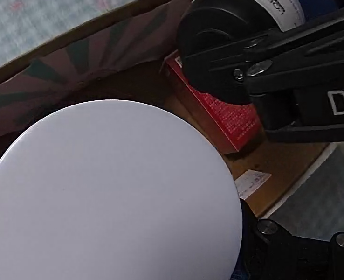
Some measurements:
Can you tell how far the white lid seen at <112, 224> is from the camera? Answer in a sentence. Seen from the camera, the white lid seen at <112, 224> lies at a depth of 2.6 inches.
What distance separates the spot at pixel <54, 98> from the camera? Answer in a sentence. From where the picture was taken, the spot at pixel <54, 98> is about 9.2 inches away.
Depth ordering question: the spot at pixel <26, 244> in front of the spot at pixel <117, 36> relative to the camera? yes
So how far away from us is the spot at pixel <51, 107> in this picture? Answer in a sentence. The camera depth at the spot at pixel <51, 107> is 9.6 inches.
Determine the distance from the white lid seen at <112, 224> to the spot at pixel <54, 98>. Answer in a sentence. The distance from the white lid seen at <112, 224> to the spot at pixel <54, 98> is 7.7 inches.
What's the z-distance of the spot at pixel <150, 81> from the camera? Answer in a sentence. From where the picture was taken, the spot at pixel <150, 81> is about 10.9 inches away.
